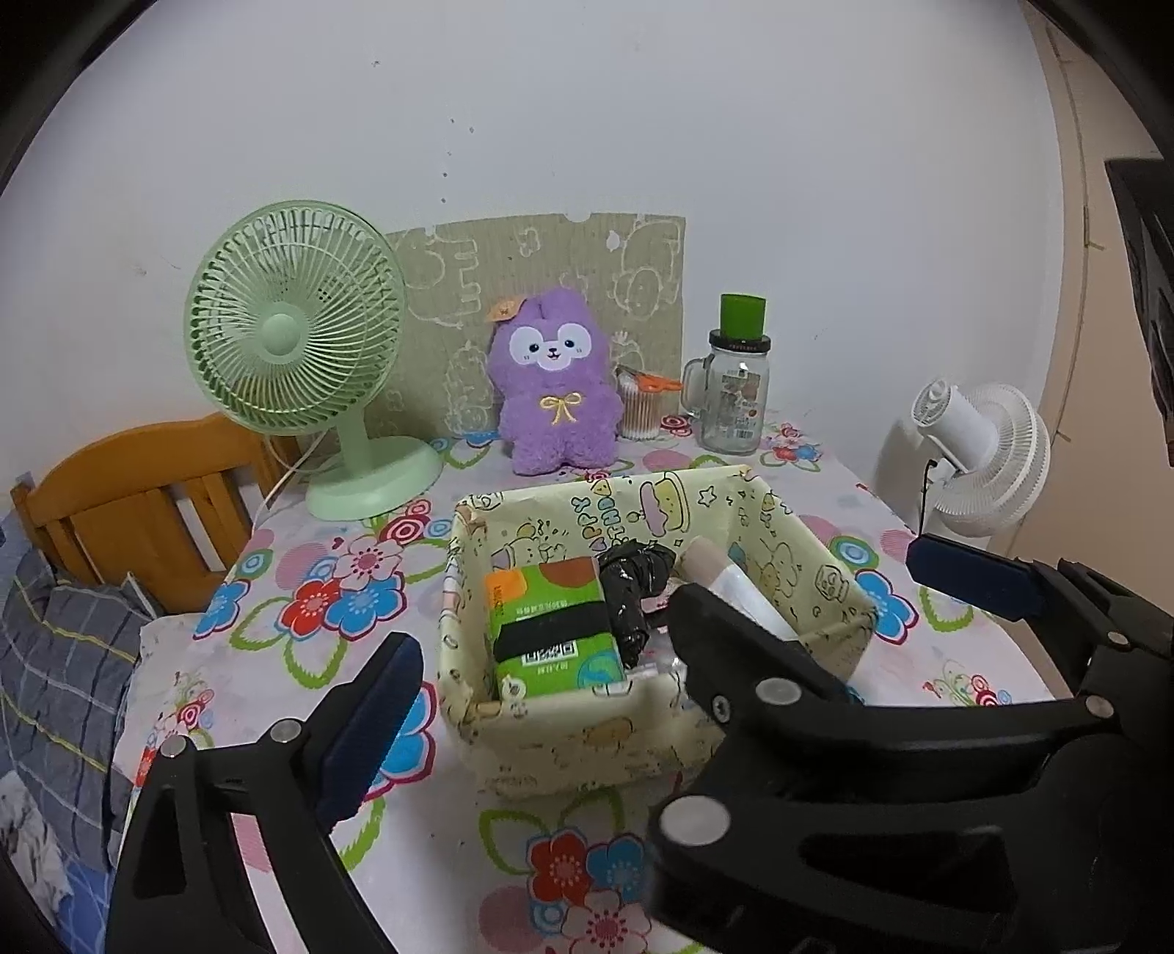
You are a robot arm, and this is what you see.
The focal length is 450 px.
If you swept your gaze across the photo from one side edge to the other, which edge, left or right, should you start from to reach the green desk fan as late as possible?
right
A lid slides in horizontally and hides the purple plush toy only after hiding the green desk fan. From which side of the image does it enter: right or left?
left
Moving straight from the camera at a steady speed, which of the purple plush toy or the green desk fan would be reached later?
the purple plush toy
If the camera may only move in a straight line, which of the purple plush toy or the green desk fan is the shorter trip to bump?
the green desk fan
